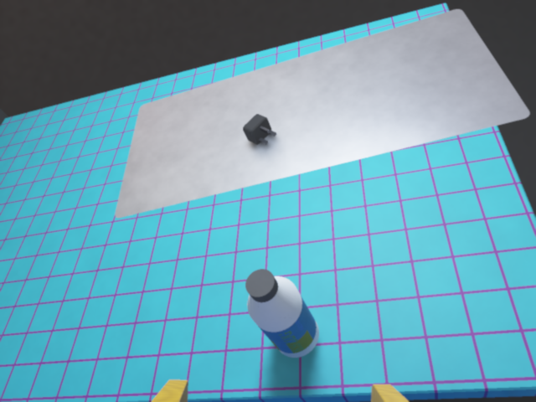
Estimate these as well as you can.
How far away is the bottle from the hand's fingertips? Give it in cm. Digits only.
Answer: 29.7
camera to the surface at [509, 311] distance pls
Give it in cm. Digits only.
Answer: 46.2
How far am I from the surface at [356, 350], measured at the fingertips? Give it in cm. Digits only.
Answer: 38.1
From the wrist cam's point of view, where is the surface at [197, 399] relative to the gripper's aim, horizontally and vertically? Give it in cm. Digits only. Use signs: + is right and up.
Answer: -7.7, -17.7
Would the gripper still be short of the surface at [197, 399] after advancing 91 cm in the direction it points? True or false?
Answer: False
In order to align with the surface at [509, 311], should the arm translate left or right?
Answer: right
